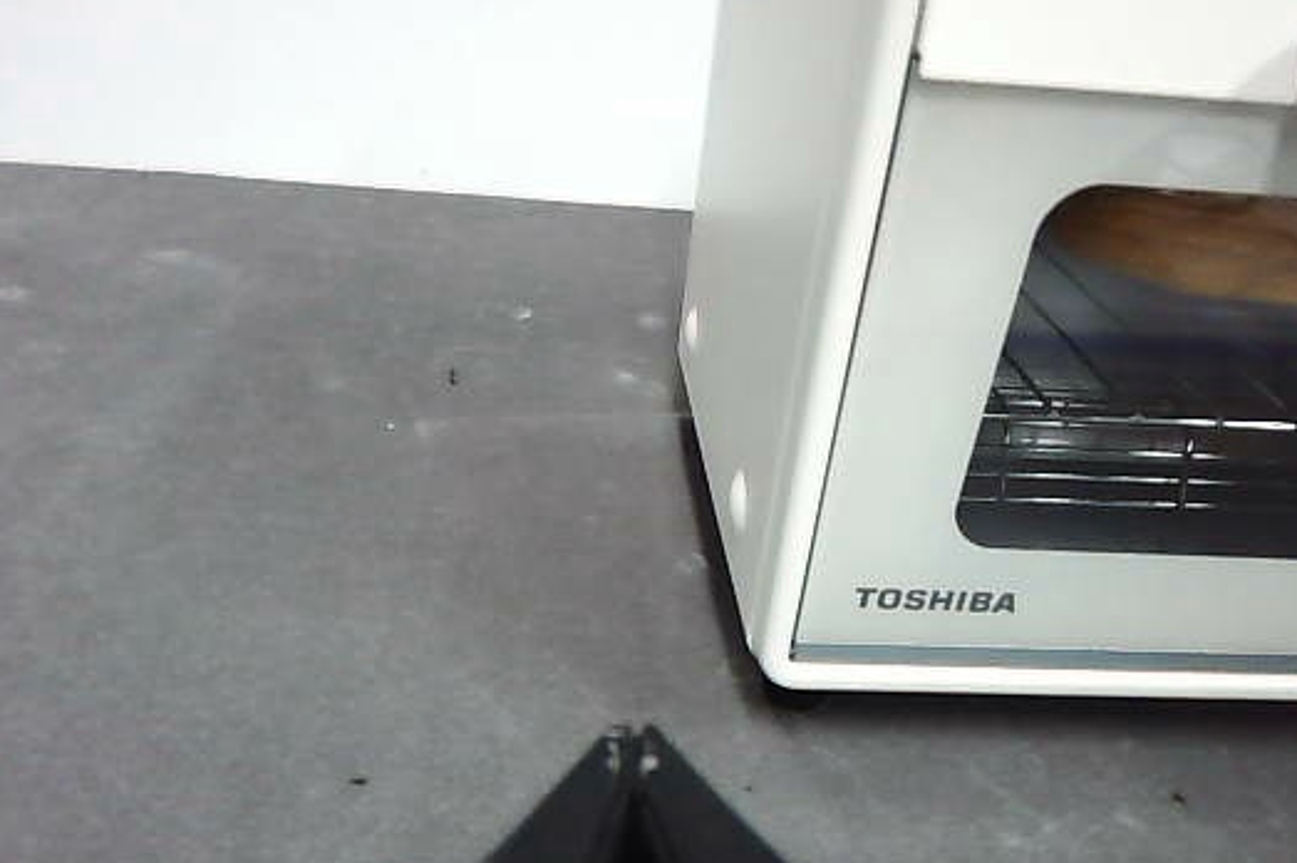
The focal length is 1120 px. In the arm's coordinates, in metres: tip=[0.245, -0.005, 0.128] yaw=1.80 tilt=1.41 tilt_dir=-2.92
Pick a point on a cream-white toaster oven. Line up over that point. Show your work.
Cream-white toaster oven: at (1127, 169)
Spot straight below the gripper: below the image
Error right in the image ≈ 0.091 m
Error up in the image ≈ 0.137 m
Image right, in the arm's axes = (cos(yaw), sin(yaw)) = (cos(1.80), sin(1.80)) = (-0.227, 0.974)
Image up, in the arm's axes = (-sin(yaw), cos(yaw)) = (-0.974, -0.227)
Move = error right * image right + error up * image up = 0.091 * (-0.227, 0.974) + 0.137 * (-0.974, -0.227) = (-0.154, 0.058) m
Target = tip + move = (0.245, -0.005) + (-0.154, 0.058) = (0.091, 0.053) m
Distance to move = sqrt((-0.154)^2 + 0.058^2) = 0.165 m
Already lined up (within 0.02 m)? 0.165 >= 0.02, so no
